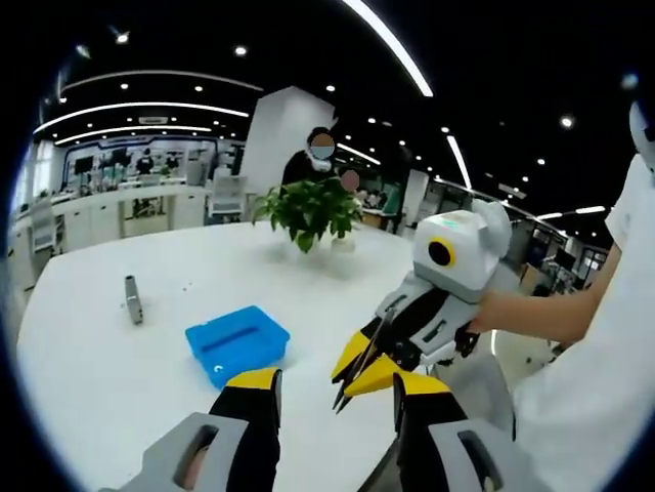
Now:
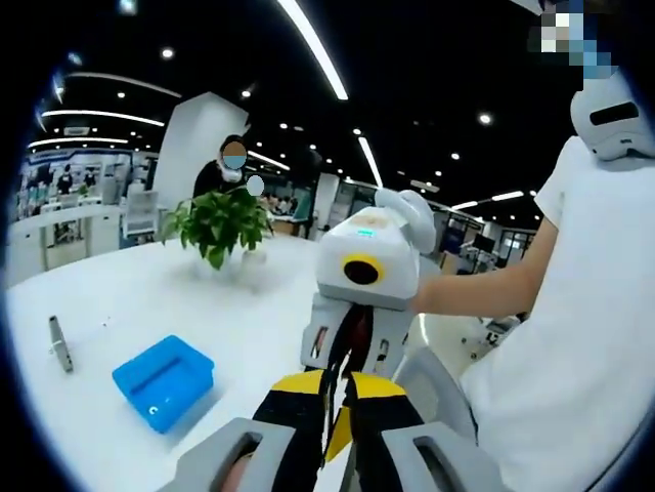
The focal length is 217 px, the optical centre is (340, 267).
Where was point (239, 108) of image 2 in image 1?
[325, 101]
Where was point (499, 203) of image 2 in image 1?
[582, 217]
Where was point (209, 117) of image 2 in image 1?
[294, 109]
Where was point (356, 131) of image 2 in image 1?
[444, 129]
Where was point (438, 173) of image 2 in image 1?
[525, 179]
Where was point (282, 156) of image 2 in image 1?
[372, 150]
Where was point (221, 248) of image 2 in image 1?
[311, 233]
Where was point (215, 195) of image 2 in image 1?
[307, 183]
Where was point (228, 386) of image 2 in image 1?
[300, 358]
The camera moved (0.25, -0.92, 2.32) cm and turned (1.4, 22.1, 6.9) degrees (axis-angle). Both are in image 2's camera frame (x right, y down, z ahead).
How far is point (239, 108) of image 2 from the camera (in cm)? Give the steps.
Same point in image 1: (325, 101)
Lens distortion: too large to triangulate
Estimated depth ≈ 260.3 cm
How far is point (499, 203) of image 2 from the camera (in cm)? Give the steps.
Same point in image 1: (582, 217)
Lens distortion: too large to triangulate
Estimated depth ≈ 403.0 cm
